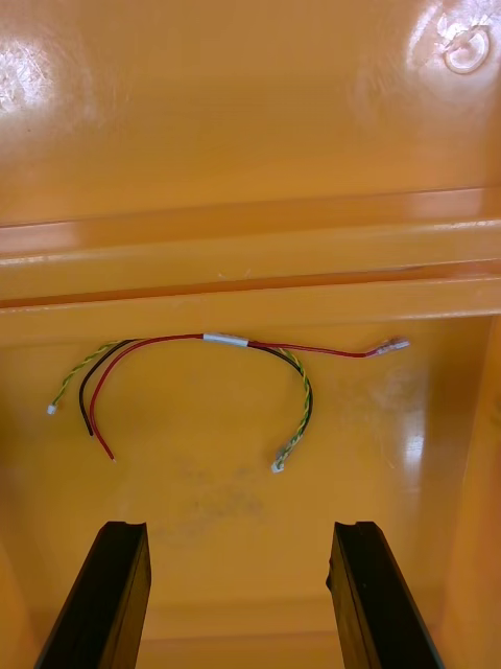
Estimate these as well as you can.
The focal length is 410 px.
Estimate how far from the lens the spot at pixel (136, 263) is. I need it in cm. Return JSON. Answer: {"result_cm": 13.8}
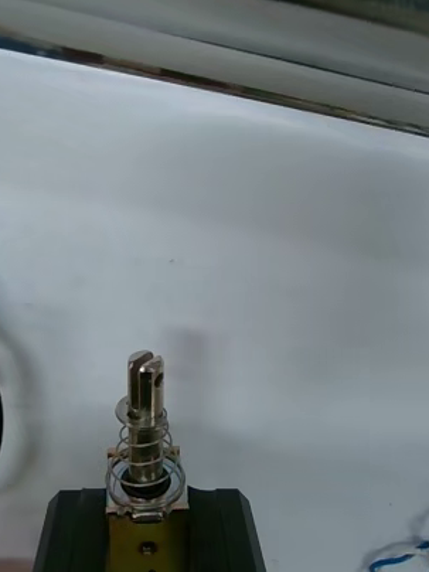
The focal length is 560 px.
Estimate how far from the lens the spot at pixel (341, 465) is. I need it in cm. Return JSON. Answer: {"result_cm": 12.8}
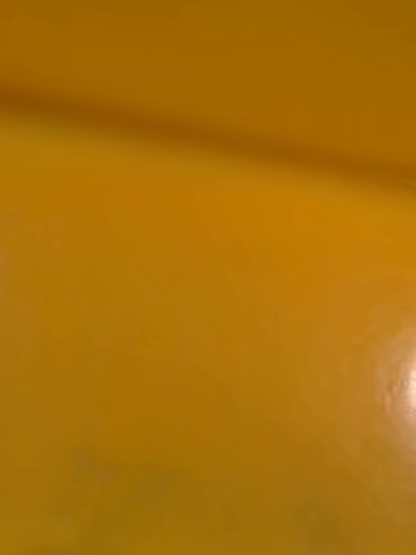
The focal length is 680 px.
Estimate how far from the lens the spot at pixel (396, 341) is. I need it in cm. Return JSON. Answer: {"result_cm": 12.4}
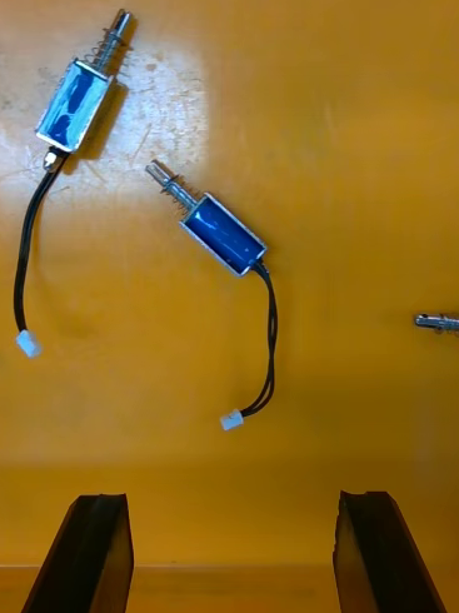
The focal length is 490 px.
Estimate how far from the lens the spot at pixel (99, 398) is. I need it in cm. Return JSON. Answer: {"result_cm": 20.7}
